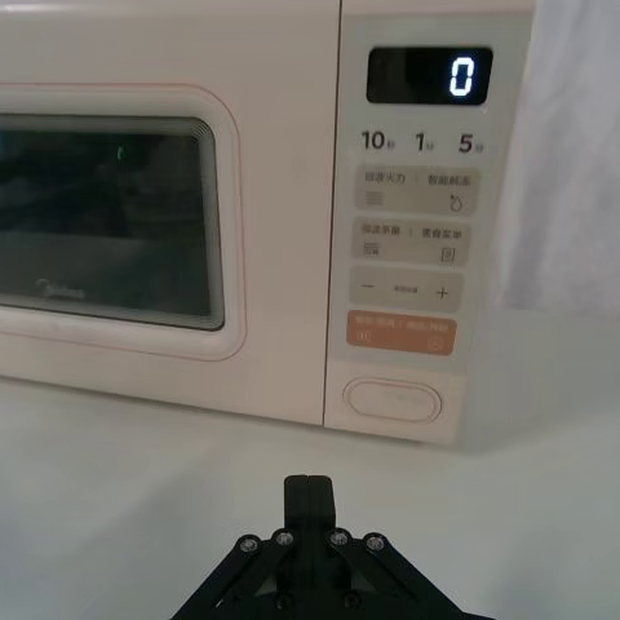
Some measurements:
<question>How long is the orange key (inches)?</question>
<answer>2.3</answer>
<question>Which is farther out, the keypad display or the orange key?</question>
<answer>orange key</answer>
